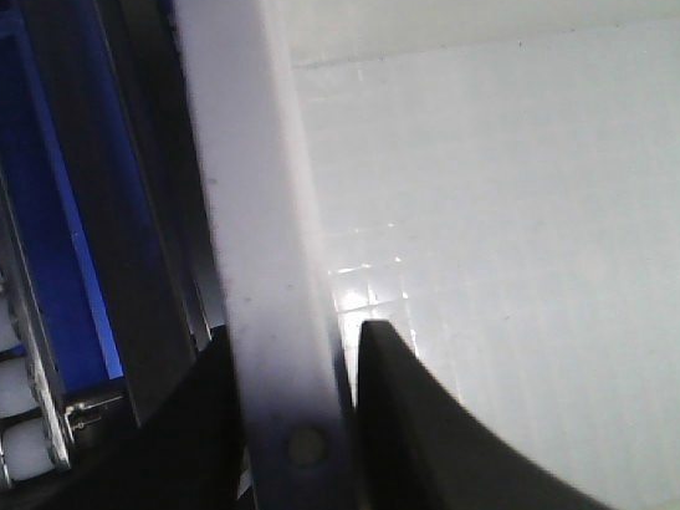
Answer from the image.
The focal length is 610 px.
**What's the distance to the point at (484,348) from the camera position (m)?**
0.319 m.

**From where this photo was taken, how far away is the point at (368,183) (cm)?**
The depth is 31.1 cm.

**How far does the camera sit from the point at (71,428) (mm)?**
Maybe 325 mm.

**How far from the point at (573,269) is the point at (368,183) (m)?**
I'd say 0.118 m.

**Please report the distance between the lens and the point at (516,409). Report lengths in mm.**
Looks like 322 mm.

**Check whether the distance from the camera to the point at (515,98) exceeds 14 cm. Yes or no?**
Yes.

